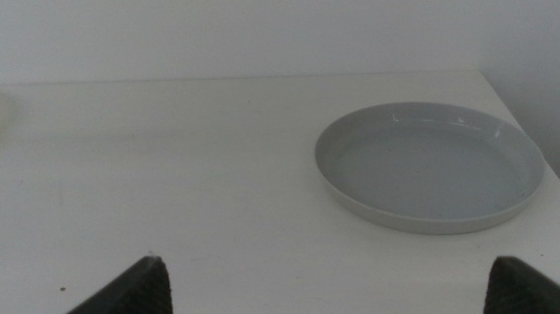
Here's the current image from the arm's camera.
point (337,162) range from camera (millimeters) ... 448
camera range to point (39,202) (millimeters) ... 422
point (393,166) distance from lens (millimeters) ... 439
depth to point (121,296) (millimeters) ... 95
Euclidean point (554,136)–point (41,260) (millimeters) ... 603
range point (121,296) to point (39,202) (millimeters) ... 365
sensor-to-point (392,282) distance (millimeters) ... 333
